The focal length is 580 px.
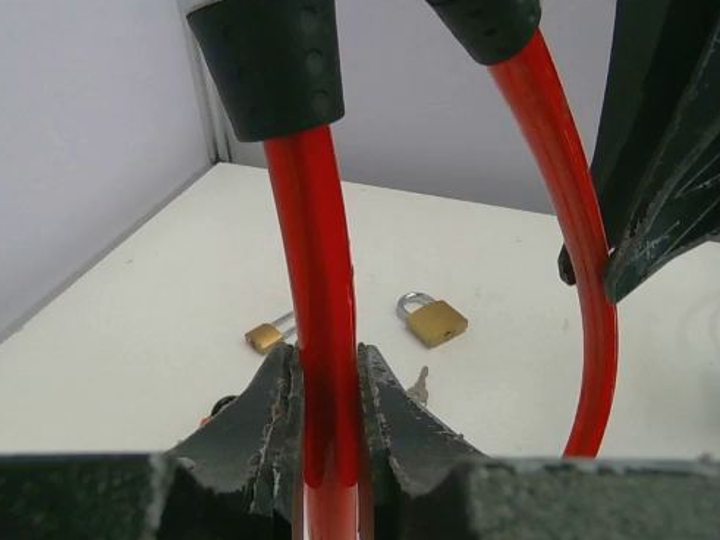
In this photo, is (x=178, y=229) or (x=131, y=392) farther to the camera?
(x=178, y=229)

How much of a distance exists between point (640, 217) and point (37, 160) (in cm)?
62.6

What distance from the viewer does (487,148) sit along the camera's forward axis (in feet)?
2.504

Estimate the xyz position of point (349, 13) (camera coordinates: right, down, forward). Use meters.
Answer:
(-0.013, -0.321, 0.730)

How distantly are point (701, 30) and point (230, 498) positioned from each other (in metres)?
0.202

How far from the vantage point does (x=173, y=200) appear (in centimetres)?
82.3

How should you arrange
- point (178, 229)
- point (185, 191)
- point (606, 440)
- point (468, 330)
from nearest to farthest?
point (606, 440)
point (468, 330)
point (178, 229)
point (185, 191)

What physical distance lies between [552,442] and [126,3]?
26.86 inches

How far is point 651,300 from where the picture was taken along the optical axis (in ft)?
1.966

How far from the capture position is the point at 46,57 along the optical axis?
604 mm

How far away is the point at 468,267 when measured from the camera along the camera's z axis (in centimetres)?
65.2

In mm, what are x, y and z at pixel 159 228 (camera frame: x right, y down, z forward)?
(-263, -54, 742)

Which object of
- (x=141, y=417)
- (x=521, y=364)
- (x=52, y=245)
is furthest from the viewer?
(x=52, y=245)

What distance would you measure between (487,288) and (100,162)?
491 mm

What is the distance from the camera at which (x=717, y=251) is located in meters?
0.661

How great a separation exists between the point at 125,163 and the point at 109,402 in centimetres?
35.7

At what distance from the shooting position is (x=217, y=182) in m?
0.833

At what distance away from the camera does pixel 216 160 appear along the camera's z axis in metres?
0.924

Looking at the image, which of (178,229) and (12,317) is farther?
(178,229)

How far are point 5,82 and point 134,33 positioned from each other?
201mm

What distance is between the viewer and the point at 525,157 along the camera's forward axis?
0.751m

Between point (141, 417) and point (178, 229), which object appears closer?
point (141, 417)

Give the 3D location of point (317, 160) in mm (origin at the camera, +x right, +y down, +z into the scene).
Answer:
(-7, -19, 99)
